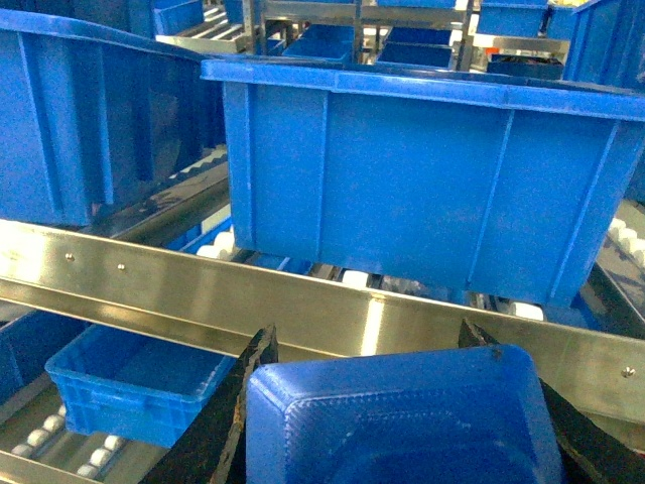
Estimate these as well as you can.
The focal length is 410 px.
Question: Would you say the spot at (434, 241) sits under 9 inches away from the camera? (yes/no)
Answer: no

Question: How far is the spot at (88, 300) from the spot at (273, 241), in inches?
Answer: 7.7

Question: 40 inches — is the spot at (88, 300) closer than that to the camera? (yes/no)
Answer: yes

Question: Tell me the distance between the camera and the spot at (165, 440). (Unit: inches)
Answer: 30.3

